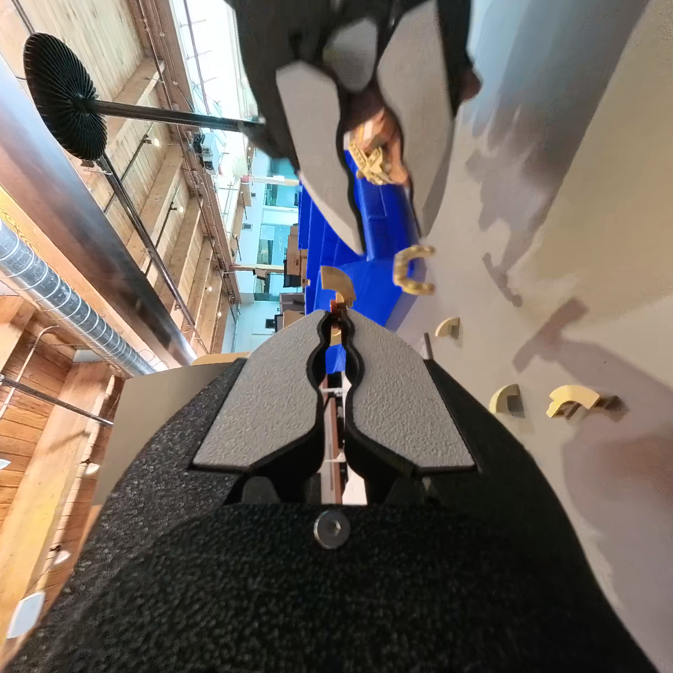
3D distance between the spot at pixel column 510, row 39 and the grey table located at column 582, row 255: 6 inches.
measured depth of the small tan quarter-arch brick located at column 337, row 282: 5 inches.
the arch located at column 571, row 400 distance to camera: 5 inches.
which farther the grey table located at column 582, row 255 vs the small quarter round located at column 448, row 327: The small quarter round.
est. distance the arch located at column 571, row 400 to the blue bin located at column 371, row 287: 9 inches.
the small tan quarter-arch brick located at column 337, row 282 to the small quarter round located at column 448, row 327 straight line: 5 inches.
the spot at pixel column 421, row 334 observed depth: 11 inches.
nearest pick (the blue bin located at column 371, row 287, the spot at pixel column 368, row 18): The spot at pixel column 368, row 18.
